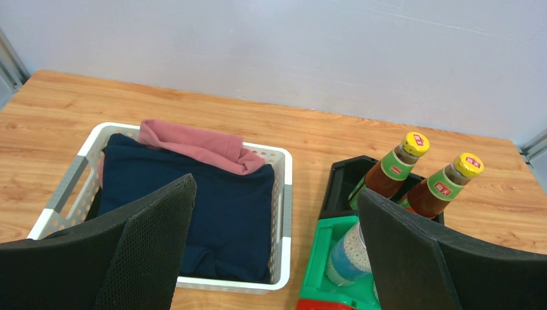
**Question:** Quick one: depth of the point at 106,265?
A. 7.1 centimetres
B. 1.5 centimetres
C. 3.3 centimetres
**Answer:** A

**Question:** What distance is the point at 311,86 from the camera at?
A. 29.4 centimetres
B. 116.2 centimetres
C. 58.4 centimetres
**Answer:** C

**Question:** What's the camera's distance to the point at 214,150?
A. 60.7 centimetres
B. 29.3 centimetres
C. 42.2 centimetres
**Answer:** C

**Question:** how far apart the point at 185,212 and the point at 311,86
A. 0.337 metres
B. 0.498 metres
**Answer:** B

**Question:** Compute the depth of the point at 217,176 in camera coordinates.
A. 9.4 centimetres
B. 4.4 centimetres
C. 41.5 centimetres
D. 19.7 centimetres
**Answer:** C

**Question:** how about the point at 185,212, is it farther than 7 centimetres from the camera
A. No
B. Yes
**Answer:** B

